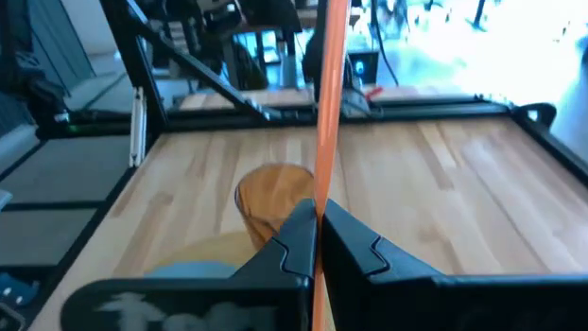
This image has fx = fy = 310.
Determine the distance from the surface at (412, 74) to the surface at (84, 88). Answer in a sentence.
In the real scene, the surface at (412, 74) and the surface at (84, 88) are separated by 3.23 m, point to point.

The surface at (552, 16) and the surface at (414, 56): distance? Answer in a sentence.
The distance from the surface at (552, 16) to the surface at (414, 56) is 1.64 m.

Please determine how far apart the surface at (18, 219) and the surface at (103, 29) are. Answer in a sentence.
A straight line from the surface at (18, 219) to the surface at (103, 29) would be 2.67 m long.

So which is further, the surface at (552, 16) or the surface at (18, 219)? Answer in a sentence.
Of the surface at (552, 16) and the surface at (18, 219), the one with the larger depth is the surface at (552, 16).

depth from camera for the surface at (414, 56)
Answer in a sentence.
Along the camera's viewing axis, the surface at (414, 56) is 3.20 m out.

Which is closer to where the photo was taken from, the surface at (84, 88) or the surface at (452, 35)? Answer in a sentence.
In the depth comparison of the surface at (84, 88) and the surface at (452, 35), the closer one is the surface at (84, 88).

